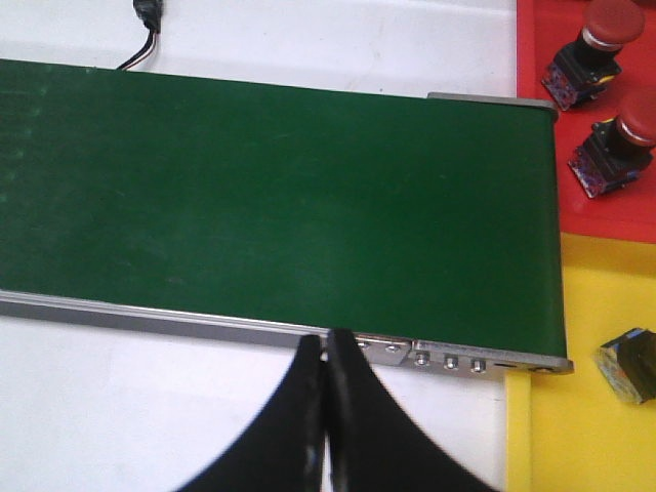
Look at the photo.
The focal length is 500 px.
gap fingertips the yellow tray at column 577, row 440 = 10 inches
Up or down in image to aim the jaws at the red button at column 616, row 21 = up
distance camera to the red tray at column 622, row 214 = 14 inches
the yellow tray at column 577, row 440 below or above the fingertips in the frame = below
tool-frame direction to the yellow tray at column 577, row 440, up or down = down
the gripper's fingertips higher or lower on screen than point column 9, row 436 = higher
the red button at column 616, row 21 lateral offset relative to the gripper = right by 7 inches
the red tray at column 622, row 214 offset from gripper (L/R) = right by 8 inches
